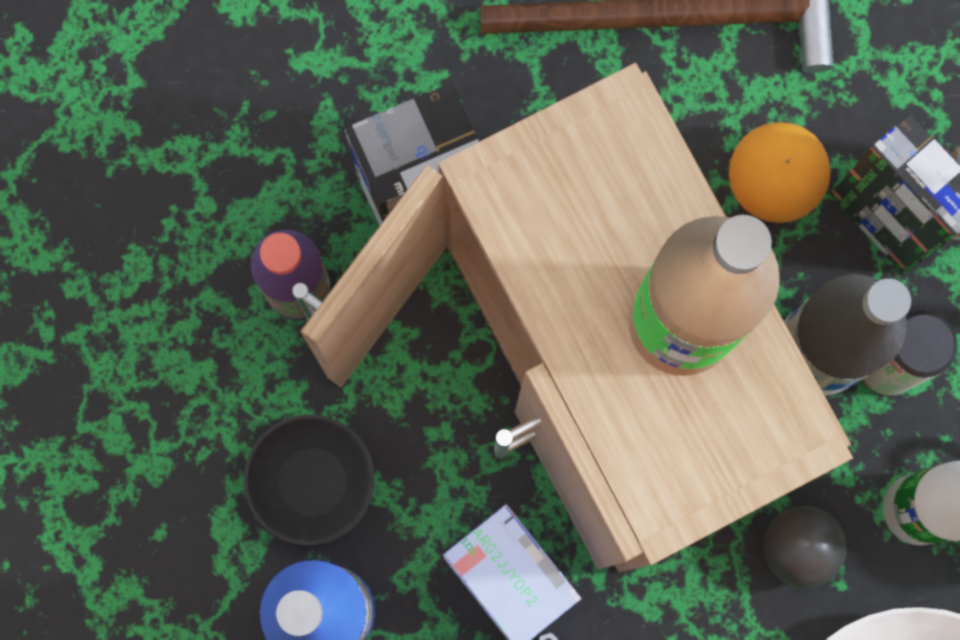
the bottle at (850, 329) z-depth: 4.6 feet
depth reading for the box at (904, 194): 4.9 feet
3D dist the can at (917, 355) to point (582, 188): 1.1 feet
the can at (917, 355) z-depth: 4.9 feet
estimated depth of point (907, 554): 5.3 feet
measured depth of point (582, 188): 4.5 feet
